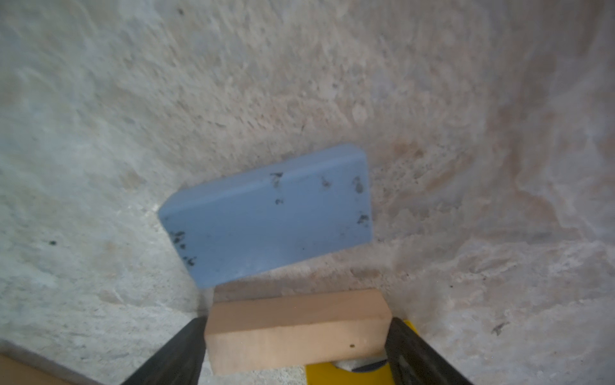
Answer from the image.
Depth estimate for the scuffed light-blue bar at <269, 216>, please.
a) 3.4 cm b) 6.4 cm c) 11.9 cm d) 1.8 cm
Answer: b
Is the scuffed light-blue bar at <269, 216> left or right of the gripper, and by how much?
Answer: left by 0.7 cm
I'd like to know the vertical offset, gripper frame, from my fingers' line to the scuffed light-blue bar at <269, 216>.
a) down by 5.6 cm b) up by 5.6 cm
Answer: b
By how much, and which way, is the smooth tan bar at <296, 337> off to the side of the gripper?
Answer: right by 0.1 cm
